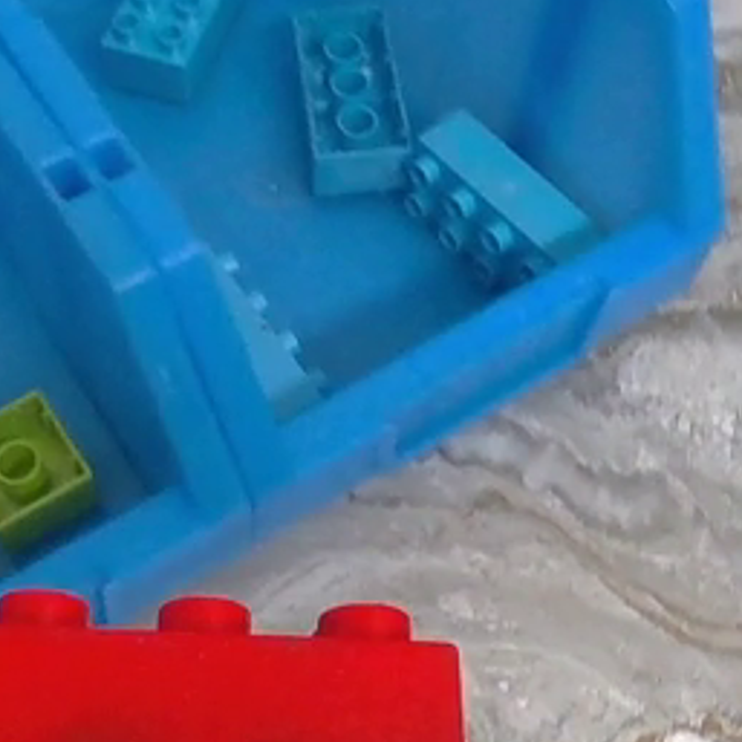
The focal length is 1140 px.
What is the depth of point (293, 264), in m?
0.367
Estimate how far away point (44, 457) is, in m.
0.322
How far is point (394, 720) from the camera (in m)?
0.099
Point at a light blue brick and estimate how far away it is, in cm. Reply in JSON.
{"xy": [166, 36], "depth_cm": 38.3}
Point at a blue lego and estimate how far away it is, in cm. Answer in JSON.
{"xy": [356, 116], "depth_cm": 36.8}
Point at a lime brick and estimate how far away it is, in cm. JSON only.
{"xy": [30, 483], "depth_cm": 31.1}
